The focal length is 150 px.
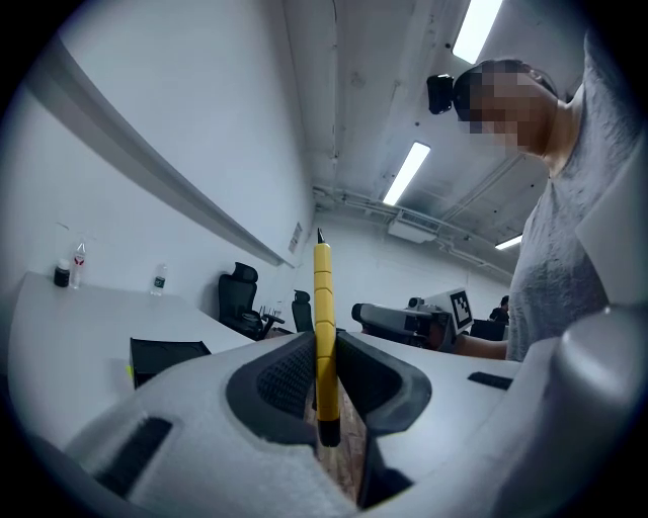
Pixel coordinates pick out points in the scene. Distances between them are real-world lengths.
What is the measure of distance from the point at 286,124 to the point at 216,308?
2.106 meters

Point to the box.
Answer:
(167, 354)

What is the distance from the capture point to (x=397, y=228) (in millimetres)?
3035

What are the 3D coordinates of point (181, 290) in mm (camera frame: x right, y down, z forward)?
(-1088, 252, 930)

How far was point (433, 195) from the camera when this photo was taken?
2.453 metres

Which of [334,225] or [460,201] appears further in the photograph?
[334,225]

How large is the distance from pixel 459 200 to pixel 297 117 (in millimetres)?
3109

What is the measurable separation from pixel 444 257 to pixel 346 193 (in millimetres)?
3042

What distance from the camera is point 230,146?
82.5 cm

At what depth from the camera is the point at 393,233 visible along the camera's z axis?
3309 mm

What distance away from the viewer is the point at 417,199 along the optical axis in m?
2.725

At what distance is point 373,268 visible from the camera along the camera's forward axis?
341.1 cm

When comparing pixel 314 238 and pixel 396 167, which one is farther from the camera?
pixel 314 238

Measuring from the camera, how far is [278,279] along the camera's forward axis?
2.933 meters

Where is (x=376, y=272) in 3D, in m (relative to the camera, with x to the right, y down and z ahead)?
(1.241, 0.325, 3.387)

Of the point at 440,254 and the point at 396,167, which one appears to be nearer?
the point at 396,167

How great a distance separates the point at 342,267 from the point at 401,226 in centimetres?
155.1

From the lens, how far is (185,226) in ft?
2.786

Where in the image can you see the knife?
(322, 333)
